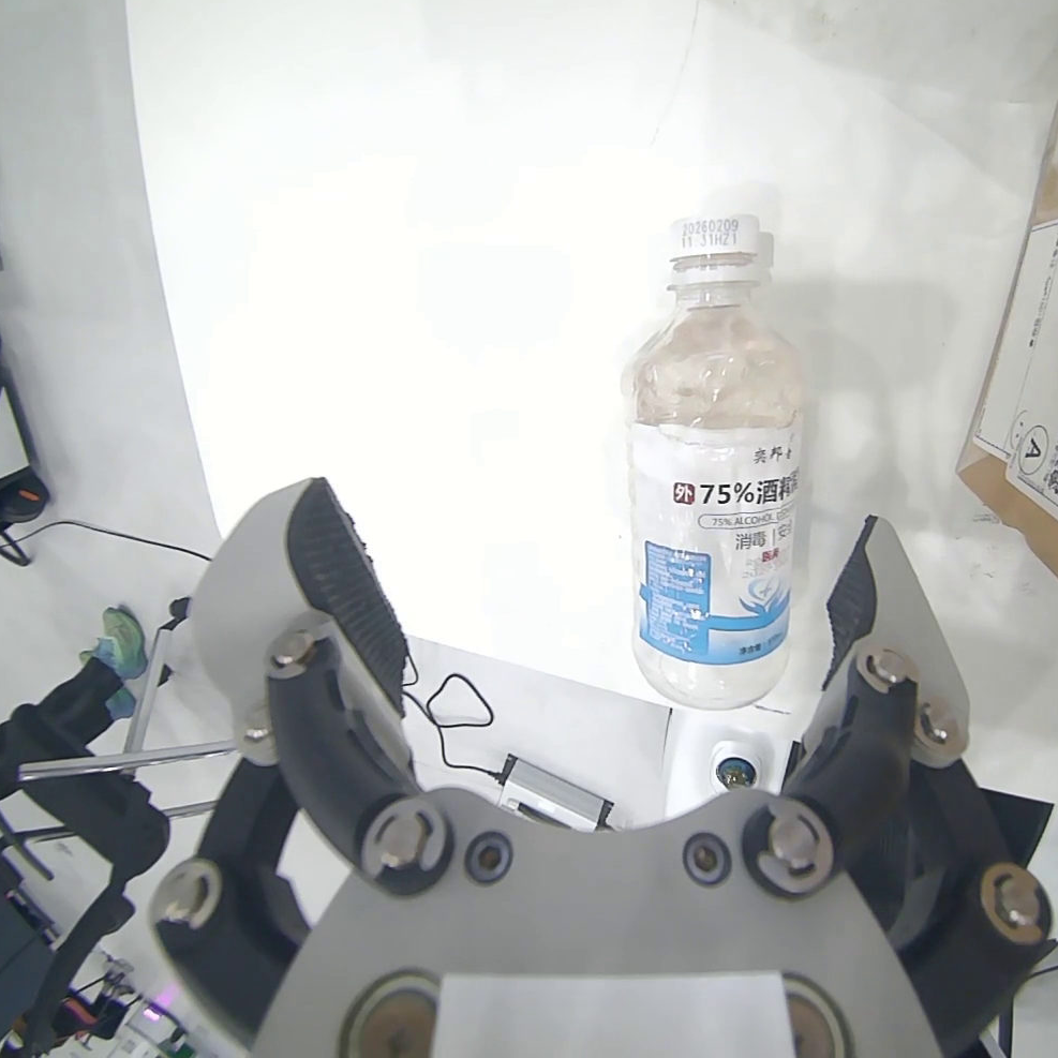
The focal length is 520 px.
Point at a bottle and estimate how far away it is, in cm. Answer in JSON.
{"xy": [714, 446], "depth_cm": 16.3}
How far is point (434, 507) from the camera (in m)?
0.28
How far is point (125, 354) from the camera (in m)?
1.09
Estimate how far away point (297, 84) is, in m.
0.21
